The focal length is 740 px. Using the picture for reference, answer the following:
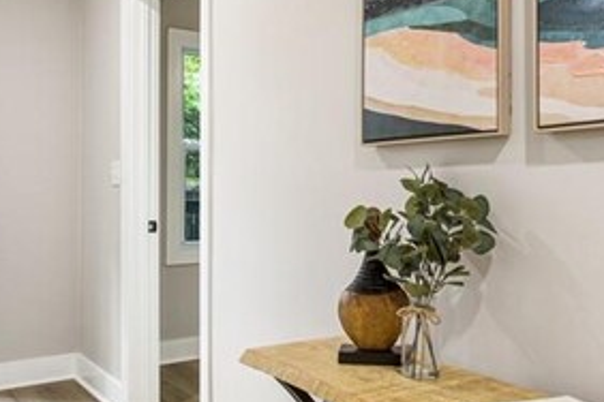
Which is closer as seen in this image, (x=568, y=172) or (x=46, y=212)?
(x=568, y=172)

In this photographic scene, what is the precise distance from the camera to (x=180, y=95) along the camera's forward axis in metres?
4.76

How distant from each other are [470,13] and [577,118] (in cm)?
38

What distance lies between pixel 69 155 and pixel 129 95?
0.94m

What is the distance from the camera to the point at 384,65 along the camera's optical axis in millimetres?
1883

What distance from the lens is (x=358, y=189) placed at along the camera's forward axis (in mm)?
2039

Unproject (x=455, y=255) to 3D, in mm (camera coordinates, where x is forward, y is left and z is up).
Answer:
(1531, -317, -109)

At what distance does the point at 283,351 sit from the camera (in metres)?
1.83

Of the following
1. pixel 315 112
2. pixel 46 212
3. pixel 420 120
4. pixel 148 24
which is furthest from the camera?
pixel 46 212

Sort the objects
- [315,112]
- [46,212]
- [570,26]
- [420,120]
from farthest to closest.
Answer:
[46,212] → [315,112] → [420,120] → [570,26]

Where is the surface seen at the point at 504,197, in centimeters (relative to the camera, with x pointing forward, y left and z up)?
(158, -44, 1)

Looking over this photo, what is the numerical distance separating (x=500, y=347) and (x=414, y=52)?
0.71 meters

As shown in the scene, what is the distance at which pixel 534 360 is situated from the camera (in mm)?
1519

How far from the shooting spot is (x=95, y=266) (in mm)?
4231

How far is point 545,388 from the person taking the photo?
4.91 feet

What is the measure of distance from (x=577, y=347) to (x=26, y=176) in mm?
3572

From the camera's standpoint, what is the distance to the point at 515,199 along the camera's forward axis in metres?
1.56

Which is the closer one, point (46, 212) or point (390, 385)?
point (390, 385)

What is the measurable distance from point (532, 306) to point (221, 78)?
159cm

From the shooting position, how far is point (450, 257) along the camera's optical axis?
1.54 m

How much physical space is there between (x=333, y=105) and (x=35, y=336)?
2928mm

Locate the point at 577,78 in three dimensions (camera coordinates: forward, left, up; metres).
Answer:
(1.35, -0.52, 0.23)

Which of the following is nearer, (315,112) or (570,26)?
(570,26)
